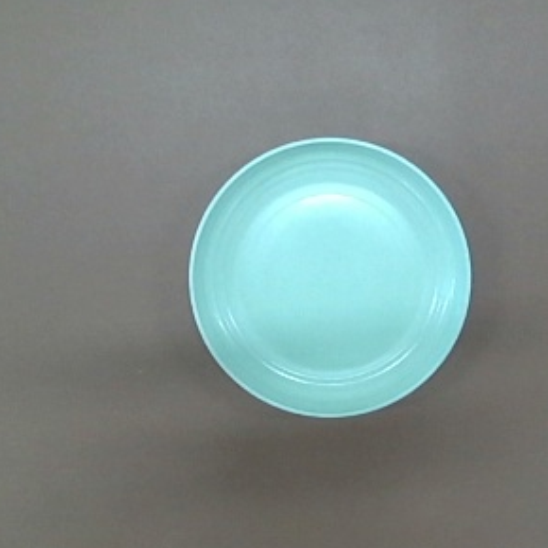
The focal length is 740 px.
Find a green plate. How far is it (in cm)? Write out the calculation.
Position in the image: (329, 265)
Endpoints: (189, 277), (469, 277)
Span in the image = 469 - 189 = 280 px
Actual span ≈ 19.6 cm
Distance from the camera = focal length × actual span / span in the image = 740 × 19.6 / 280 = 51.8 cm
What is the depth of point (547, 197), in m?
0.53
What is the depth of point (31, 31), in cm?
50.5
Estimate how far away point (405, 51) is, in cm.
51.4
